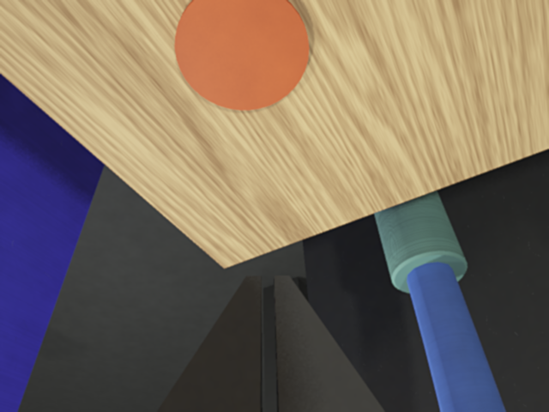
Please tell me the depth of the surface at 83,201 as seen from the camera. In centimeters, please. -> 83.4
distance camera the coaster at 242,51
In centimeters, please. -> 32.2
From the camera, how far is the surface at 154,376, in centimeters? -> 248.4
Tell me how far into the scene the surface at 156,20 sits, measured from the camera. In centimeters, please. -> 30.7
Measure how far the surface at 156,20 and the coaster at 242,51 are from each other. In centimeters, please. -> 6.4
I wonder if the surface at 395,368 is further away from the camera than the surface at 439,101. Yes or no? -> yes
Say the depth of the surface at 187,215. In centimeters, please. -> 45.8
